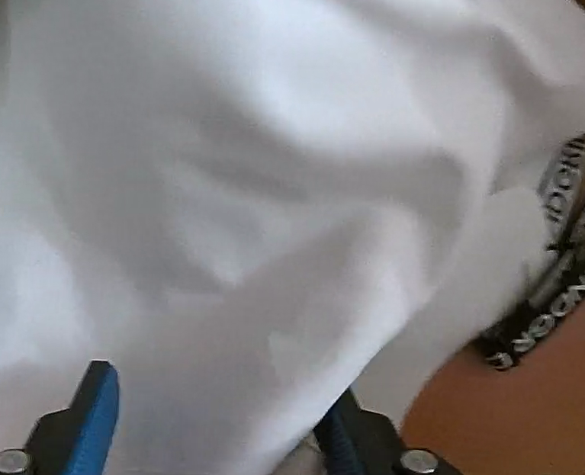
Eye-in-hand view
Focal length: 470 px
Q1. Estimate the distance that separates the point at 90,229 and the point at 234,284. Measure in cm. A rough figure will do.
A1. Around 4 centimeters

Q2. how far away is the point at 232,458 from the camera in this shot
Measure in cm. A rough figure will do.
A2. Around 10 centimeters

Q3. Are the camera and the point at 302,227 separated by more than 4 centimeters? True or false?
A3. True

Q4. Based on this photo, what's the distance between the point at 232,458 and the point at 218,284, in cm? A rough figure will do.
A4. Around 4 centimeters

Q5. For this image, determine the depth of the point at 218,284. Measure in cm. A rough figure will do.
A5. Around 11 centimeters

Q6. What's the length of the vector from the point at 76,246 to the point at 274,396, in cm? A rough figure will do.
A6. Around 7 centimeters

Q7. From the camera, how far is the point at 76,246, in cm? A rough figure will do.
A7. Around 12 centimeters

